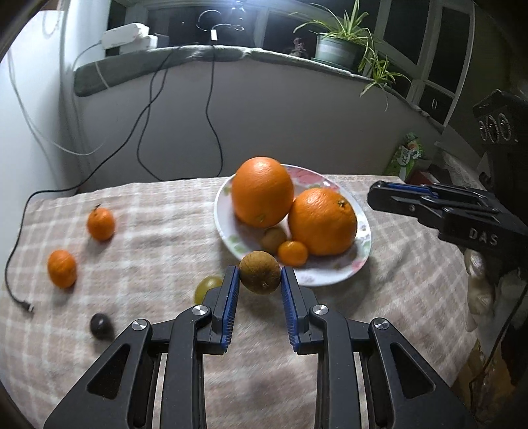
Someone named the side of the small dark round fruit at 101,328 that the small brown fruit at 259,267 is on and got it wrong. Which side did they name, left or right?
left
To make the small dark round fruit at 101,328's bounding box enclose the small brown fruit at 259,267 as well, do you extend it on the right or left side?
right
